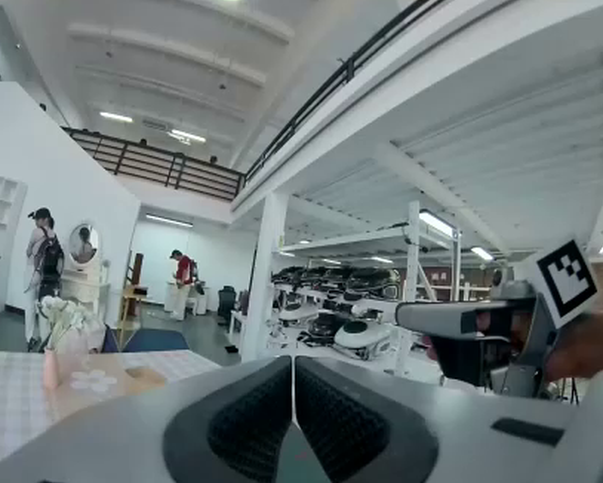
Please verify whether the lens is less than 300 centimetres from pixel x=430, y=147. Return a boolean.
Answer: True
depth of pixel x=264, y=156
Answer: Approximately 438.6 centimetres.
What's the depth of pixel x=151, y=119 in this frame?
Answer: The depth is 604.0 centimetres.
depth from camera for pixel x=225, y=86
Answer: It's roughly 532.0 centimetres from the lens.
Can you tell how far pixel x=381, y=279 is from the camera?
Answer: That's 156.5 centimetres.
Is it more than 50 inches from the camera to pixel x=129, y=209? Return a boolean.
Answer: True
